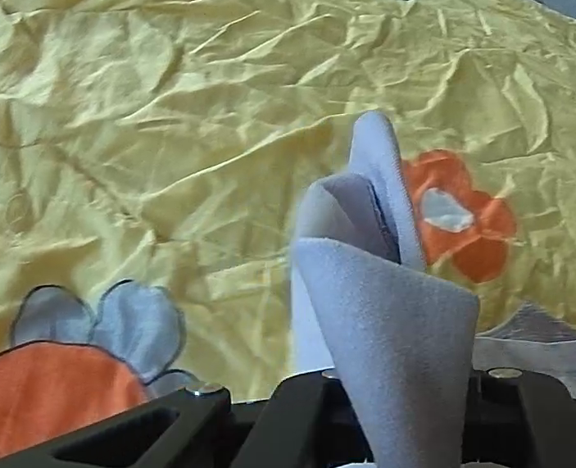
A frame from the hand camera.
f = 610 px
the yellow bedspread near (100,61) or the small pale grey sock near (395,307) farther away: the yellow bedspread
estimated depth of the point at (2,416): 20.9 cm
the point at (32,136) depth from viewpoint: 28.8 cm
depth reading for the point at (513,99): 46.4 cm
